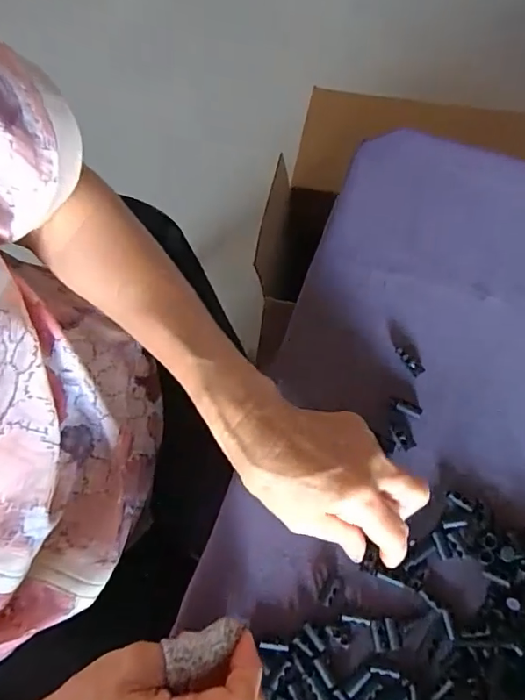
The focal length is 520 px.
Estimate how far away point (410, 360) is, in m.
0.36
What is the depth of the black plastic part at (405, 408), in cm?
35.7
